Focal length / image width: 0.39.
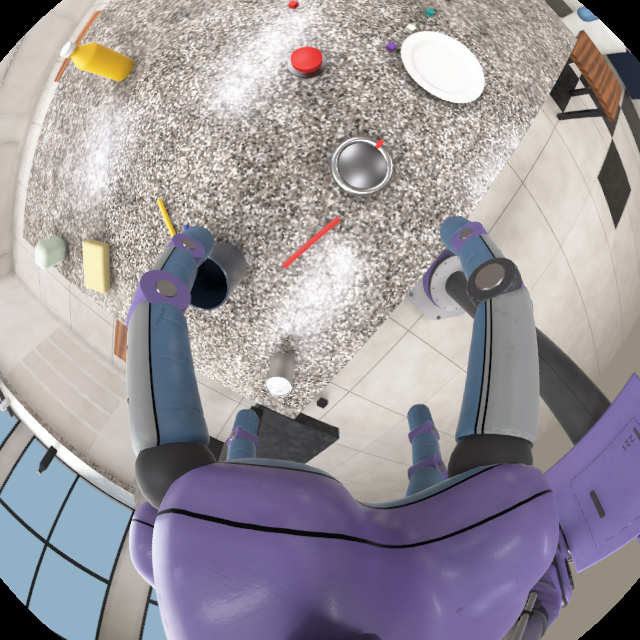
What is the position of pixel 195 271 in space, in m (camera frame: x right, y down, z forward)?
(-0.058, -0.023, 0.105)

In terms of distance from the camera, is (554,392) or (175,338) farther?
(554,392)

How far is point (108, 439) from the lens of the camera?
47.14 inches

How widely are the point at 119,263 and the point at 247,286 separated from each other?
355 mm

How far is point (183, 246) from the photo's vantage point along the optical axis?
0.338 feet

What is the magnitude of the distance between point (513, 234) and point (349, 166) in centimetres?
137.5

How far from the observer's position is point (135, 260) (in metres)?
0.460

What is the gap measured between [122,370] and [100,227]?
1.891m

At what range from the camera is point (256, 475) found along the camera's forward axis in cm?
2.8

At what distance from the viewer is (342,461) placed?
2.168 meters

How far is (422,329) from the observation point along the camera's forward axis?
1.434 meters

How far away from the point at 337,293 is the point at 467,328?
132.0 centimetres

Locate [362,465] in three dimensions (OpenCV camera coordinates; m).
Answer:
(0.436, 1.493, 2.215)

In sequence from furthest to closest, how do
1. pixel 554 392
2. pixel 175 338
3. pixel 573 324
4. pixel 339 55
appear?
pixel 573 324 > pixel 554 392 > pixel 339 55 > pixel 175 338

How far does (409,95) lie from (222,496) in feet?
1.789

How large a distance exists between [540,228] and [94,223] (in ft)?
6.978

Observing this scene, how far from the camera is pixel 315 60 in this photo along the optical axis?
25.4 cm

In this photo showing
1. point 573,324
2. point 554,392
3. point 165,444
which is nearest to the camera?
point 165,444

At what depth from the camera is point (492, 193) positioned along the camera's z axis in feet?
3.333

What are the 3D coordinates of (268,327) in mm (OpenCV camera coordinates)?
(-114, 17, 539)

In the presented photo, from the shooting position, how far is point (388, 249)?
0.451 meters

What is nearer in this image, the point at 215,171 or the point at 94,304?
the point at 215,171
